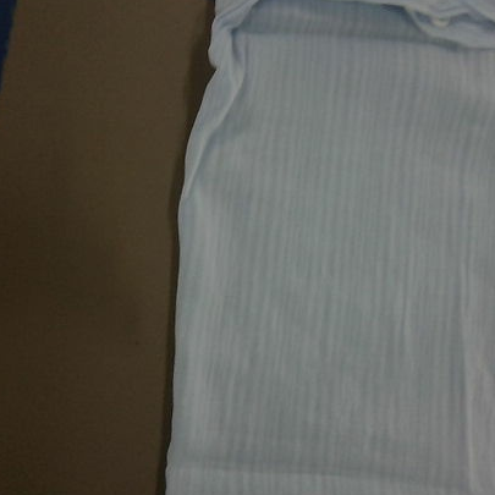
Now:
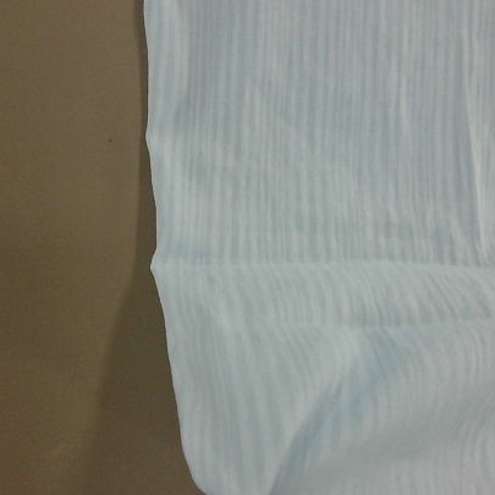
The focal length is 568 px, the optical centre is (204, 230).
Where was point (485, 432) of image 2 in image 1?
out of view
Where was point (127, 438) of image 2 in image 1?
out of view
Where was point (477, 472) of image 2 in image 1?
out of view
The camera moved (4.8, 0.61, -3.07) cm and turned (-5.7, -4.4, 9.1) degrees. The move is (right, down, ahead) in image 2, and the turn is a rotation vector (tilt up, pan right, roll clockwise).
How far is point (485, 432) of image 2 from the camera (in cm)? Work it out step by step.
In image 1: out of view, so can't triangulate
Depth by eye ≈ 24.4 cm
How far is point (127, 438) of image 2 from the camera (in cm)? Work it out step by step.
In image 1: out of view, so can't triangulate
Depth by eye ≈ 24.6 cm
